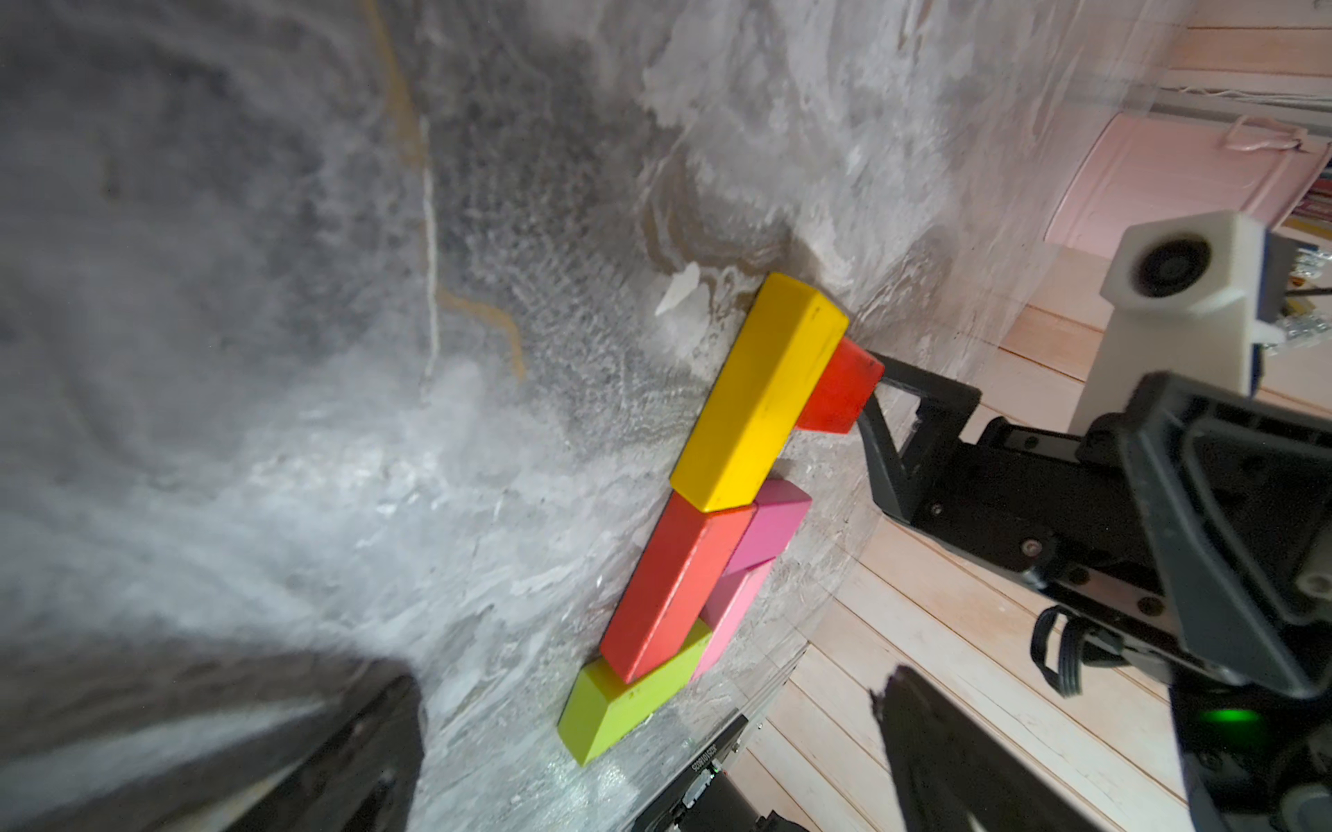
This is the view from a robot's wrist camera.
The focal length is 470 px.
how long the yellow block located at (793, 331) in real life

Around 2.3 in

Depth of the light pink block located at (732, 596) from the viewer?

Around 7.3 in

